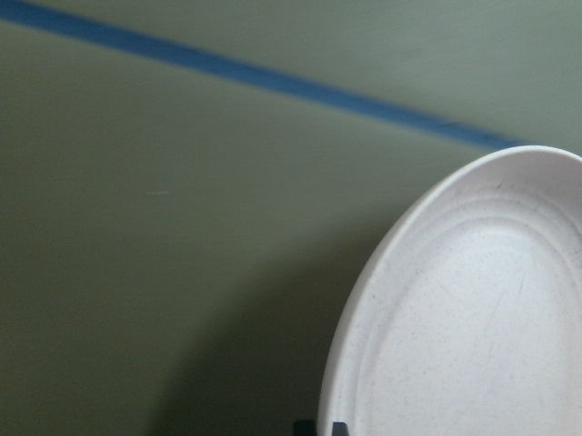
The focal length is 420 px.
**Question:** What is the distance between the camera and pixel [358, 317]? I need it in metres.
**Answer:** About 0.161 metres.

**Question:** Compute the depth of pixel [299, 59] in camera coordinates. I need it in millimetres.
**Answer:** About 232 millimetres.

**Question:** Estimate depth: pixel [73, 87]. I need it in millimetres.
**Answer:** About 197 millimetres.

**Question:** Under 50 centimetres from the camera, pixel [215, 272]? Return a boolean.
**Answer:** True

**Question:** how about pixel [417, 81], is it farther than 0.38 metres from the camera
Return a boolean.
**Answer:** False

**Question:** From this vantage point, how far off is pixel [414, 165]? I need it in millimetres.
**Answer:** About 258 millimetres.

